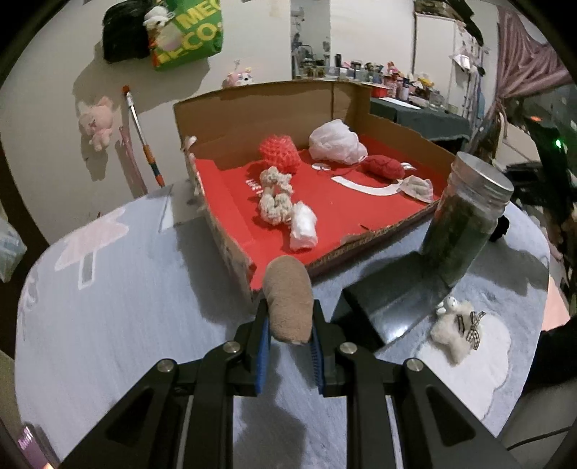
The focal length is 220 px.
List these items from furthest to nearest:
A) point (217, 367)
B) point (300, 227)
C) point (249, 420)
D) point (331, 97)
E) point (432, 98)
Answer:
point (432, 98) > point (331, 97) > point (300, 227) > point (249, 420) > point (217, 367)

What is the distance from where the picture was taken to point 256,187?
11.95 inches

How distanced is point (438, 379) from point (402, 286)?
69mm

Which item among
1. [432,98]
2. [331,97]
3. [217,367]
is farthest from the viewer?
[432,98]

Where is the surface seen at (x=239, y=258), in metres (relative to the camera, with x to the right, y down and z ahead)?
(-0.031, 0.005, 0.135)

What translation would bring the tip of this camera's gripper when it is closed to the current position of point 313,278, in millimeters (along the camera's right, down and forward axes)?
(22, -9, 66)

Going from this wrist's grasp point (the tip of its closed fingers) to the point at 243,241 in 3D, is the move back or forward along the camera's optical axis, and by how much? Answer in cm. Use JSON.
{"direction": "forward", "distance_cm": 7.4}

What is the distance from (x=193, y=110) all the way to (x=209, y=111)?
0.082ft

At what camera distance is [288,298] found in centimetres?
10.2

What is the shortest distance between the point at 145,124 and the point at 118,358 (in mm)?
1123

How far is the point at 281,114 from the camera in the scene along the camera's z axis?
0.324 metres

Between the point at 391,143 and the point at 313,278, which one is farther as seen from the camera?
the point at 391,143

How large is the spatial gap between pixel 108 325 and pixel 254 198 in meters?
0.233

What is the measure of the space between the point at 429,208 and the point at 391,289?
0.155m

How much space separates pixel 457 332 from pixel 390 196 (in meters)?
0.206

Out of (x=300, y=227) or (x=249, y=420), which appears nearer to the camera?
(x=249, y=420)

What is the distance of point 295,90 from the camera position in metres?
0.303

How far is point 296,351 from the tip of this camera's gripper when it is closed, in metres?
0.046

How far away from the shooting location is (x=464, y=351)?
0.420 ft

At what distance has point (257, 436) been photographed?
0.109 m

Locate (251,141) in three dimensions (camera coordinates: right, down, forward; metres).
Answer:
(-0.062, -0.181, 0.333)

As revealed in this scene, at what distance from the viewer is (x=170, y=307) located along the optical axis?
177 mm

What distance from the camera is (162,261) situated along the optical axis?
0.697ft

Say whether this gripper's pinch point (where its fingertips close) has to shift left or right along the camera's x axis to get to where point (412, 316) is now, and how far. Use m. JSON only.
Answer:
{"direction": "right", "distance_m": 0.068}

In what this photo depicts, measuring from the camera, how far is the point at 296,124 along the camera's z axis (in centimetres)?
34.9

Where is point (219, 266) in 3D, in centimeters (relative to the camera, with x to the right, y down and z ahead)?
(-6.8, 1.5, 20.8)

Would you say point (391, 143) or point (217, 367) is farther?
point (391, 143)
